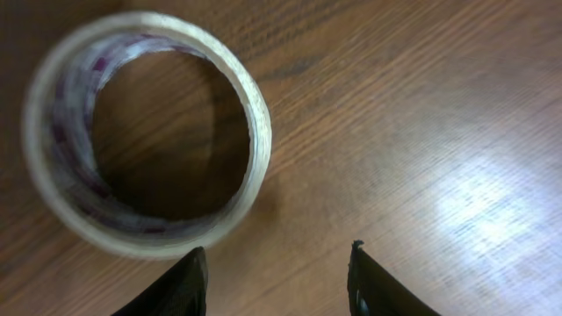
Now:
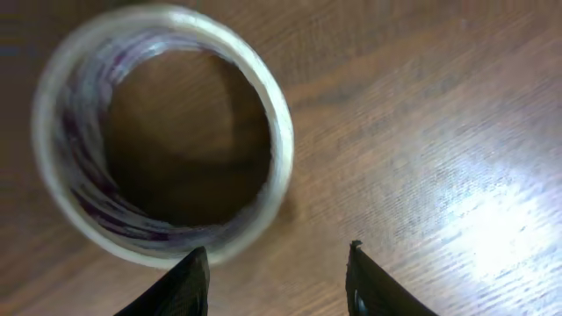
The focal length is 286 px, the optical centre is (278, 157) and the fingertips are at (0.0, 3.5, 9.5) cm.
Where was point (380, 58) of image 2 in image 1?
[329, 29]
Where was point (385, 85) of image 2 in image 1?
[336, 55]
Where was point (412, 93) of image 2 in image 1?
[360, 61]
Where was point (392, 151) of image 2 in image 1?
[348, 117]
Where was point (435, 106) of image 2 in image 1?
[383, 72]
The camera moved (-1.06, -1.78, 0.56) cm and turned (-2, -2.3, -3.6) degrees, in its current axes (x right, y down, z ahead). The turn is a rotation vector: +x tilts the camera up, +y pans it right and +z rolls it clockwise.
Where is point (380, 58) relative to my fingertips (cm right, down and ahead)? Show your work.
In image 1: (329, 29)
Lens distortion: small
With the camera's turn undone = (329, 29) rotated by (2, 2.3, 3.6) degrees = (350, 20)
Disparity in y = 20 - 58 = -38 px
Pixels from centre = 20 - 157 = -137 px
Depth = (focal length × move down - pixels from centre × move ahead) / disparity = (286 × (-1.78) - (-137) × 0.56) / (-38) = (-509.08 - (-76.72)) / (-38) = -432.36 / (-38) = 11.4 cm
Right of the camera = (x - centre x) × depth / focal length = (380 - 278) × 11.4 / 286 = 4.1 cm
Down from the camera = (y - centre y) × depth / focal length = (58 - 157) × 11.4 / 286 = -3.9 cm
Offset = (right, down, depth) - fingertips = (4.1, -3.9, 11.4) - (0.0, 3.5, 9.5) = (4.1, -7.4, 1.9) cm
Is that point where the fingertips would close? no
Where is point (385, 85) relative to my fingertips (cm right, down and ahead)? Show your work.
In image 1: (336, 55)
Lens distortion: small
With the camera's turn undone = (336, 55) rotated by (2, 2.3, 3.6) degrees = (356, 47)
Disparity in y = 47 - 85 = -38 px
Pixels from centre = 47 - 157 = -110 px
Depth = (focal length × move down - pixels from centre × move ahead) / disparity = (286 × (-1.78) - (-110) × 0.56) / (-38) = (-509.08 - (-61.6)) / (-38) = -447.48 / (-38) = 11.8 cm
Right of the camera = (x - centre x) × depth / focal length = (385 - 278) × 11.8 / 286 = 4.4 cm
Down from the camera = (y - centre y) × depth / focal length = (85 - 157) × 11.8 / 286 = -3.0 cm
Offset = (right, down, depth) - fingertips = (4.4, -3.0, 11.8) - (0.0, 3.5, 9.5) = (4.4, -6.5, 2.3) cm
Is that point where the fingertips would close? no
